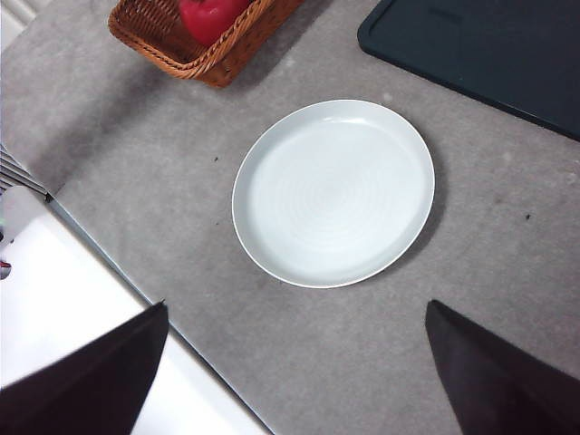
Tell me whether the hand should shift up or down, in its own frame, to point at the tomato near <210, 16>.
up
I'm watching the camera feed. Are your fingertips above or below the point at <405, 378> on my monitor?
above
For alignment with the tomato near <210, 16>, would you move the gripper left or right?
left
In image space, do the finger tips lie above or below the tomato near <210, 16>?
below
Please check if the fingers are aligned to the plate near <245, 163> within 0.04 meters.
no
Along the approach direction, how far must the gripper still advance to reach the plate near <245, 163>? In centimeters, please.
29.3 centimeters
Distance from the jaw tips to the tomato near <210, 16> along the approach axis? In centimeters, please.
38.9 centimeters
